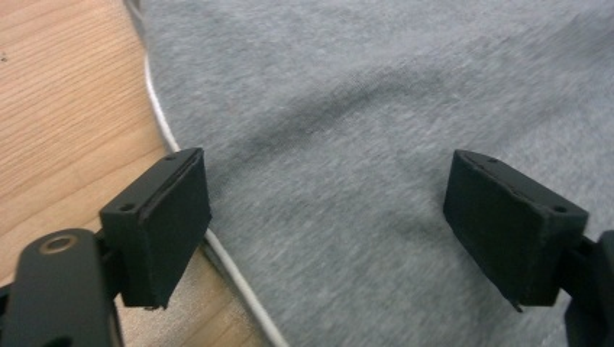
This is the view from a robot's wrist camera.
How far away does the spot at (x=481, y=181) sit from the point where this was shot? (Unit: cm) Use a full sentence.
The camera is separated from the spot at (x=481, y=181) by 8.1 centimeters.
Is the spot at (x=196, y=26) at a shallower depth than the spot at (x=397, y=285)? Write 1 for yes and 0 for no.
0
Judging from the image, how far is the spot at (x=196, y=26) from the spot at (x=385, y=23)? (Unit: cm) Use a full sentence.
In the real scene, the spot at (x=196, y=26) and the spot at (x=385, y=23) are separated by 7.8 centimeters, point to point.
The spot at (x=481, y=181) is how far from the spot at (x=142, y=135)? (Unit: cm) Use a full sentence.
distance from the spot at (x=142, y=135) to the spot at (x=481, y=181) is roughly 11.7 centimeters
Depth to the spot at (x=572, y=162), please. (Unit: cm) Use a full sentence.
The distance from the camera to the spot at (x=572, y=162) comes out to 10.5 centimeters.
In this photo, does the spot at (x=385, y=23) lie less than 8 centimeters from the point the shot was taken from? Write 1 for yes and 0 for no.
0
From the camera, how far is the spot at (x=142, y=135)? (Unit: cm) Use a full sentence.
In this image, the depth of the spot at (x=142, y=135) is roughly 12.0 centimeters.
